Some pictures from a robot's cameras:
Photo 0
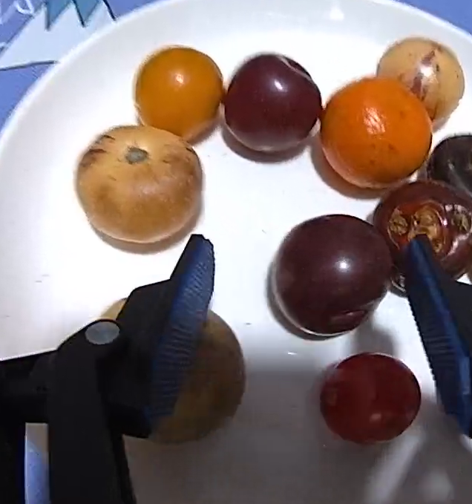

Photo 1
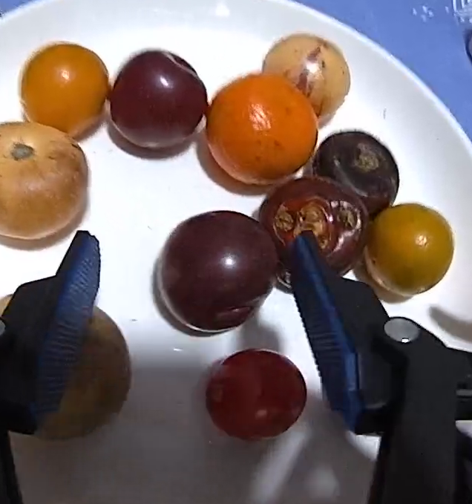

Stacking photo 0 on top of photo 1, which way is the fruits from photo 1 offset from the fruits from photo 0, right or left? left
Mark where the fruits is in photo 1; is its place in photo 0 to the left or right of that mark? right
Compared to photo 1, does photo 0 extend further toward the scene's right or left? left
